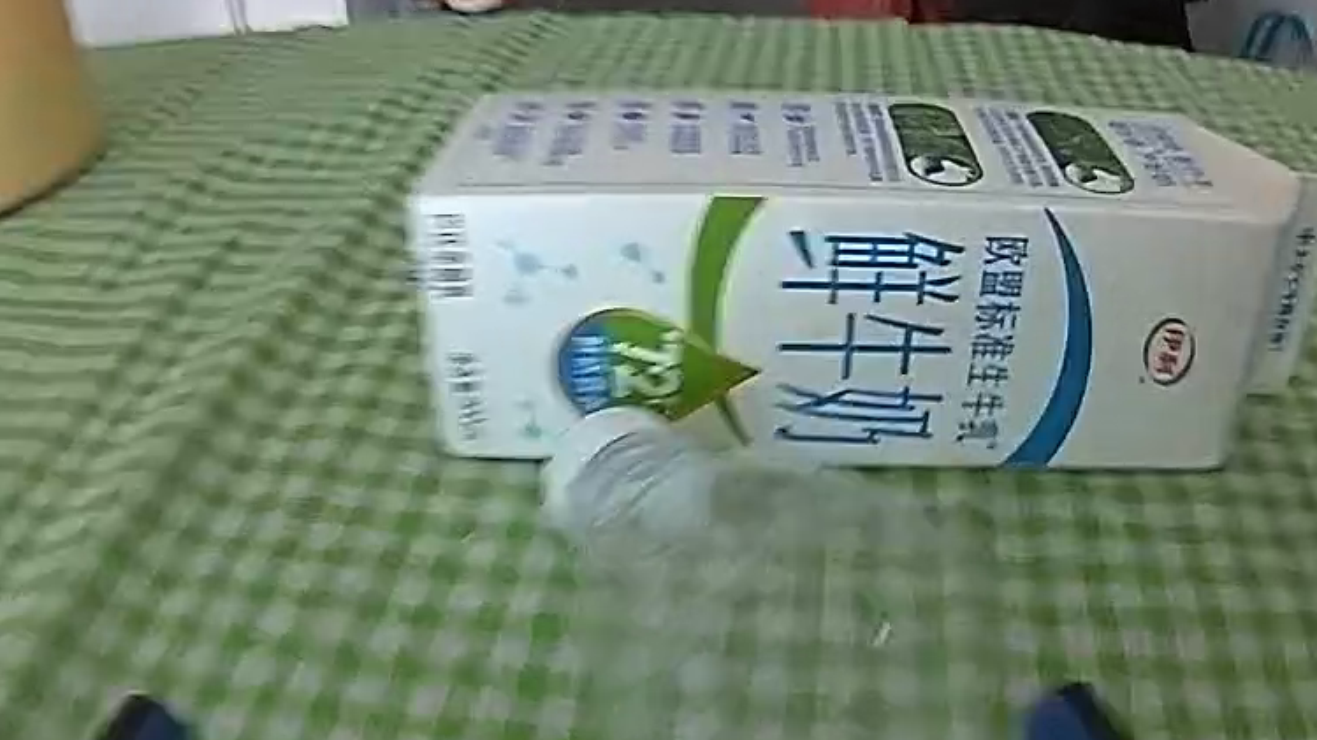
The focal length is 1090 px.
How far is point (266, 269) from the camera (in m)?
0.351
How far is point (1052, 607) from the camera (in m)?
0.210
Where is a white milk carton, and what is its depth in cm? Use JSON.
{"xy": [853, 282], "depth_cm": 22.2}
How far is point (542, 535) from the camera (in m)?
0.239
